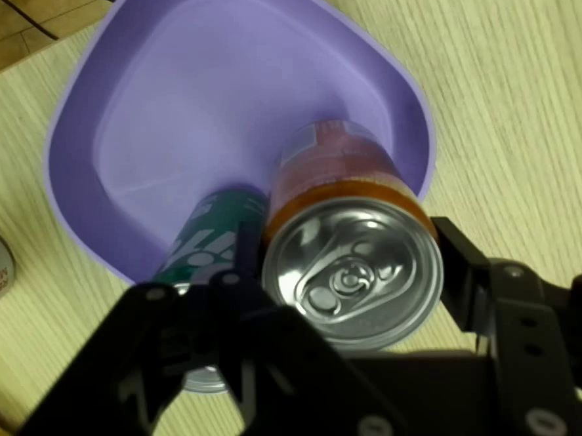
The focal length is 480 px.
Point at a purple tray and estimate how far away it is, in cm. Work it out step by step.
Position in the image: (226, 59)
Edges: (46, 155), (386, 52)
Size in pixels = √((386 − 46)² + (155 − 52)²) = 355 px
Actual size ≈ 18.5 cm
Distance = focal length × actual size ÷ size in pixels = 480 × 18.5 ÷ 355 = 25.0 cm
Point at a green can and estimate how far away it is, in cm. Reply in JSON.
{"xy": [231, 204], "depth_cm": 25.9}
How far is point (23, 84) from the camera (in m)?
0.274
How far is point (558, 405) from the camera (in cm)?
7.4
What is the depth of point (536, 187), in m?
0.267
